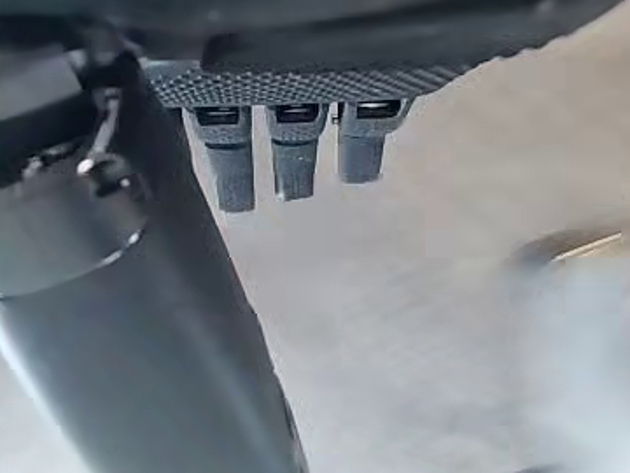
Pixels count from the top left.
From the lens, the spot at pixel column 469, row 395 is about 24 in away.
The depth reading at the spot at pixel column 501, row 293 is 23 in.
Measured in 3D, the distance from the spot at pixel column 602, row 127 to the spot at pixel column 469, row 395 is 12 in.
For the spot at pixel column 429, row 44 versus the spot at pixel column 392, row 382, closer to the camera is the spot at pixel column 429, row 44.
